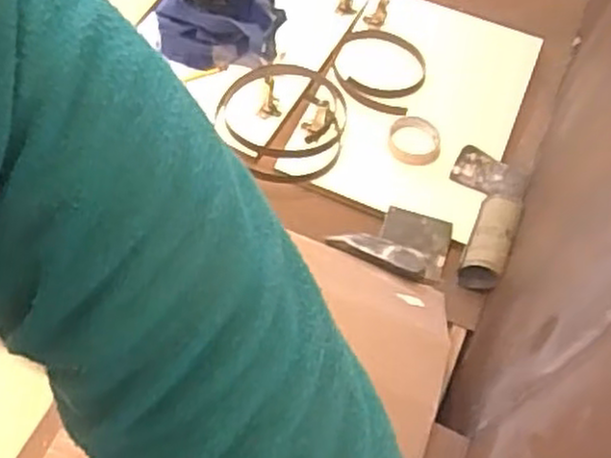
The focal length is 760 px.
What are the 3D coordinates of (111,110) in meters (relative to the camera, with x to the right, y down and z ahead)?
(-0.050, -0.031, 0.190)

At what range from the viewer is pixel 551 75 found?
4.570 ft

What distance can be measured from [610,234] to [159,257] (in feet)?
1.943

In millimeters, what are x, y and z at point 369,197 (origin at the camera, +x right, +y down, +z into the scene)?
(97, -50, 1201)

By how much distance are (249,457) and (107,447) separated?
1.56 inches

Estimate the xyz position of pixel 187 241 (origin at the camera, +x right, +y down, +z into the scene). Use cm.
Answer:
(-3.1, 0.3, 19.5)

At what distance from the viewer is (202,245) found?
0.650 feet

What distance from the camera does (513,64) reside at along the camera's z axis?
4.567 feet

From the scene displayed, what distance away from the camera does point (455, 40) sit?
4.600ft

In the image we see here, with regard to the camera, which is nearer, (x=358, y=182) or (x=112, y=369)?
(x=112, y=369)

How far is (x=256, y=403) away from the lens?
204 mm

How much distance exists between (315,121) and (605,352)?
751 mm

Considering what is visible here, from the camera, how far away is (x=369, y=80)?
4.309ft

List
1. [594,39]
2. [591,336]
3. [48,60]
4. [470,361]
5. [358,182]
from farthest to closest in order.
[594,39] → [358,182] → [470,361] → [591,336] → [48,60]

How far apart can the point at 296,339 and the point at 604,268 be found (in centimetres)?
51.5

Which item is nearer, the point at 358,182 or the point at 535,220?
the point at 535,220

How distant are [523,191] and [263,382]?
3.555ft

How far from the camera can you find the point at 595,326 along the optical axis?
625 mm

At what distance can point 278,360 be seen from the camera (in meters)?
0.208

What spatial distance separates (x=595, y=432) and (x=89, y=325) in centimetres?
43.9

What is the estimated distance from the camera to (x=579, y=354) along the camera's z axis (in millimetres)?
628

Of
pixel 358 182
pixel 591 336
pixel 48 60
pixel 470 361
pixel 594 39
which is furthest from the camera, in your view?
pixel 594 39

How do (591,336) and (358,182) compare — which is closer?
(591,336)
